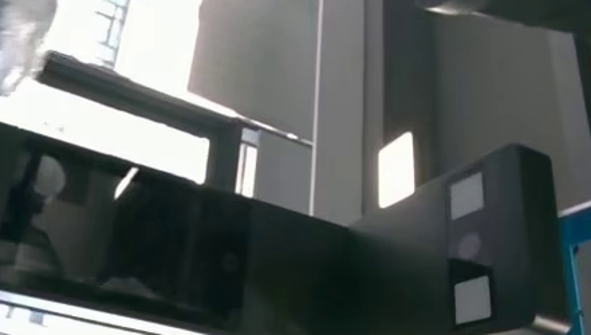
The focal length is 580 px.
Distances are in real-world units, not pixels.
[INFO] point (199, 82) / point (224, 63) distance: 0.24 metres
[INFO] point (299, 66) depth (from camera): 3.84 metres
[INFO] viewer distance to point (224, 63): 3.52 metres
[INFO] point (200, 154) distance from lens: 3.21 metres
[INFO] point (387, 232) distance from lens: 0.58 metres
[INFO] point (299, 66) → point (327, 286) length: 3.33 metres
